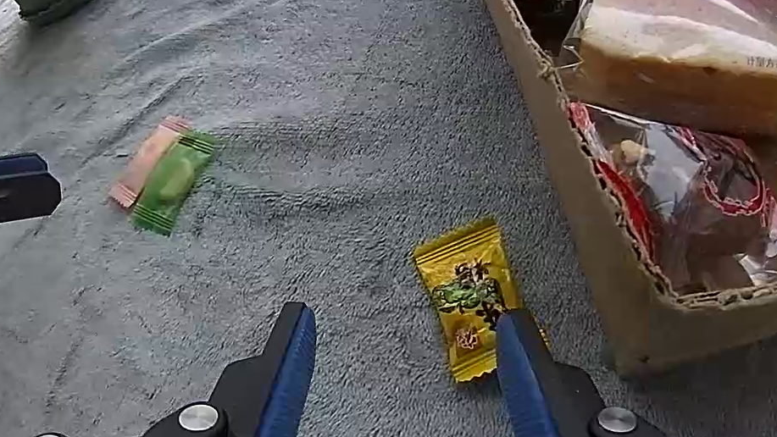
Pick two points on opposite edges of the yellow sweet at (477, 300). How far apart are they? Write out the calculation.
Real size: about 2.5 cm
Endpoints: (435, 314), (517, 287)
Size in the image = sqrt((517 - 435)^2 + (314 - 287)^2) = 86 px
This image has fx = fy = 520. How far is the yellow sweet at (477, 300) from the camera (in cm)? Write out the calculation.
Depth = focal length * real size / size in the image = 520 * 2.5 / 86 = 15.1 cm
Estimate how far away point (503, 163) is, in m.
0.178
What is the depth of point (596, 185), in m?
0.095
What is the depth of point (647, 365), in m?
0.115
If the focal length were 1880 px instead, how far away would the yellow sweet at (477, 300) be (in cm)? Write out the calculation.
Depth = focal length * real size / size in the image = 1880 * 2.5 / 86 = 54.7 cm
